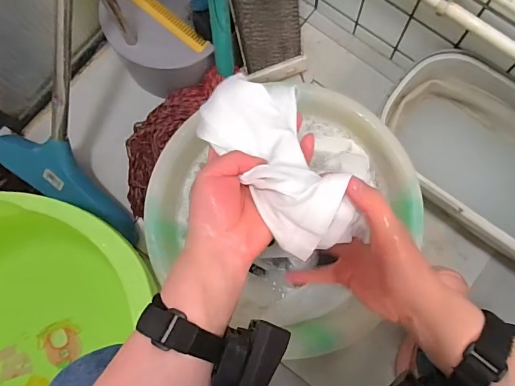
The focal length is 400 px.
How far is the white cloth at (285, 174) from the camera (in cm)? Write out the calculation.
Endpoints: (224, 79), (344, 242)
True span ≈ 16.8 cm
Span in the image = √((344 − 224)² + (242 − 79)²) = 202 px
Distance from the camera = focal length × true span ÷ span in the image = 400 × 16.8 ÷ 202 = 33.3 cm
